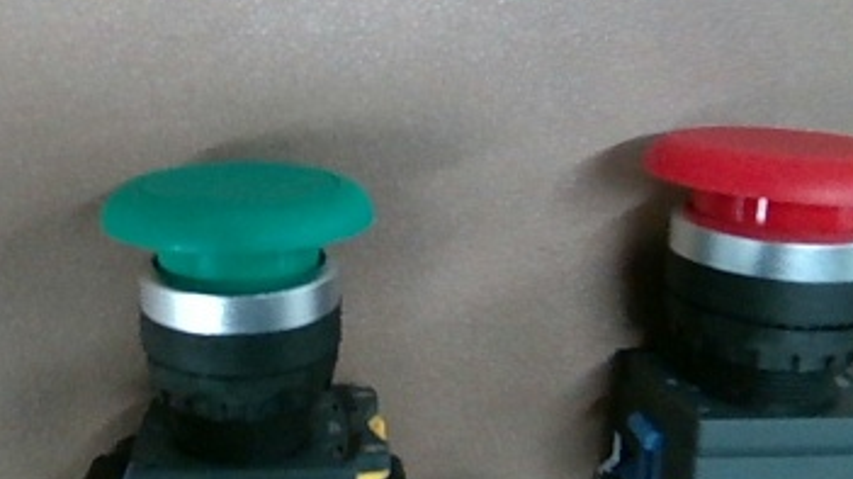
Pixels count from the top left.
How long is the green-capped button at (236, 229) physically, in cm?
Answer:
Approximately 3.5 centimeters
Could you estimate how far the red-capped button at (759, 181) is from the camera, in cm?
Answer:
Approximately 12.3 centimeters
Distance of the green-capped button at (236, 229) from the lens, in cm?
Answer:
Approximately 12.1 centimeters
